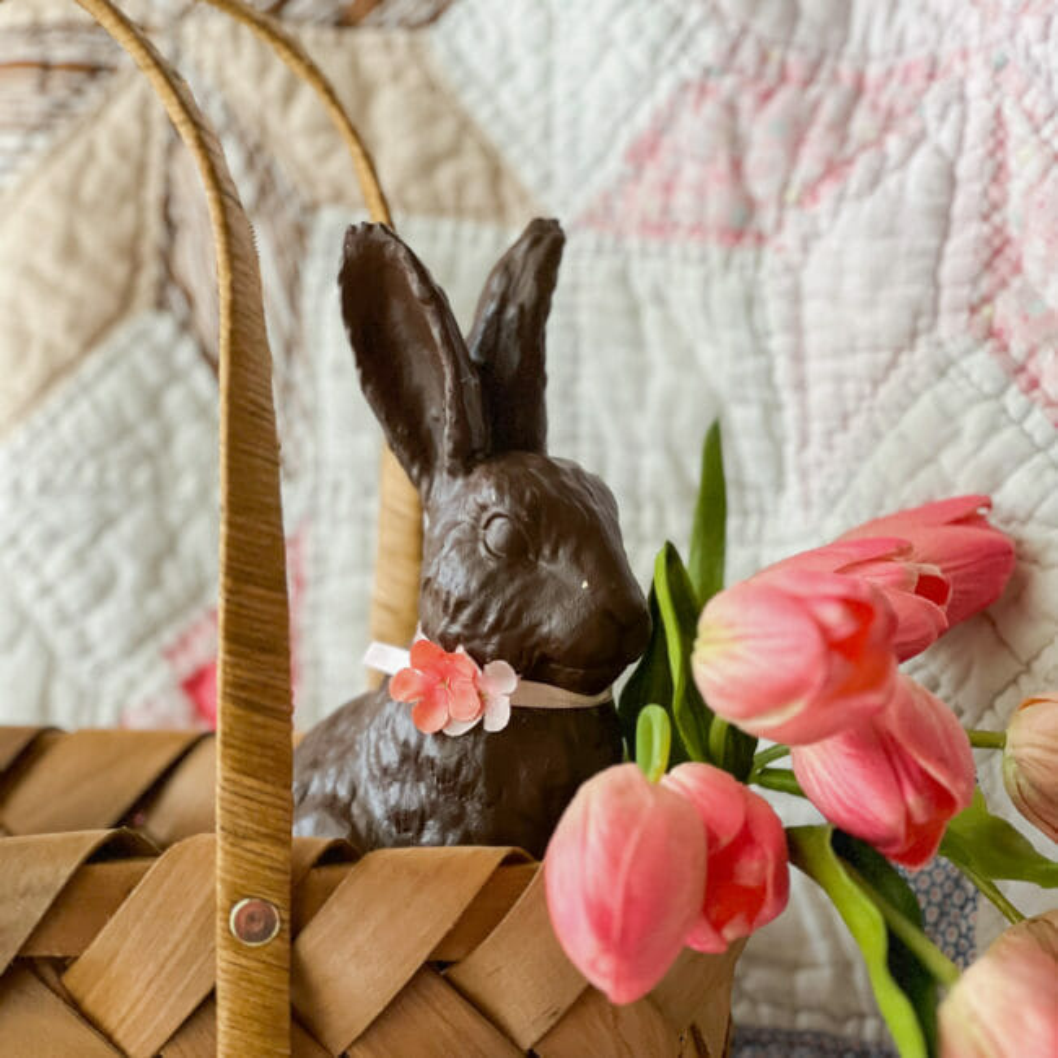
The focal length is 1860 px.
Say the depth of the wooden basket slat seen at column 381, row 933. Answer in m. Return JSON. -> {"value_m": 0.410}
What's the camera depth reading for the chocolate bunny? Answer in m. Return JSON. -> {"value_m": 0.467}
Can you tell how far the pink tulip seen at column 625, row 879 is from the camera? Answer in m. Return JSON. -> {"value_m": 0.367}
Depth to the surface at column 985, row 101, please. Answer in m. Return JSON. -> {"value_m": 0.562}
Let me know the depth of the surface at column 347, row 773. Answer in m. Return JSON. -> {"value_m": 0.490}
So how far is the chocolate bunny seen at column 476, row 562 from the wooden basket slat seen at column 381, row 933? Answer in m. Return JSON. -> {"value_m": 0.101}
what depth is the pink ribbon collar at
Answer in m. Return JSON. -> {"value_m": 0.458}
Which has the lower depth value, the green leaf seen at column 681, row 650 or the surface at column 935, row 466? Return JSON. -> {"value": "green leaf seen at column 681, row 650"}
